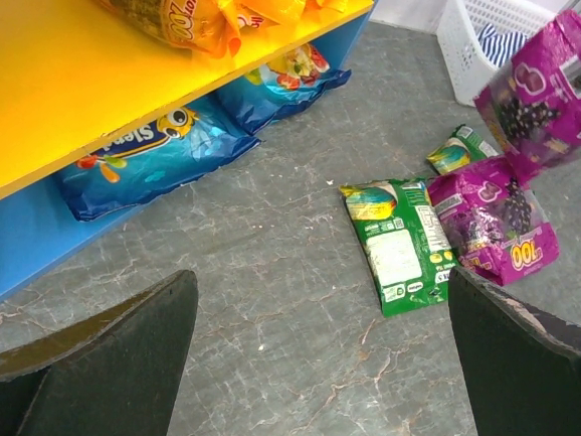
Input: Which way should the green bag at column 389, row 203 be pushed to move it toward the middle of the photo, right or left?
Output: Left
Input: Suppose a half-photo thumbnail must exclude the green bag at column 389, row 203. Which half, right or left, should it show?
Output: Left
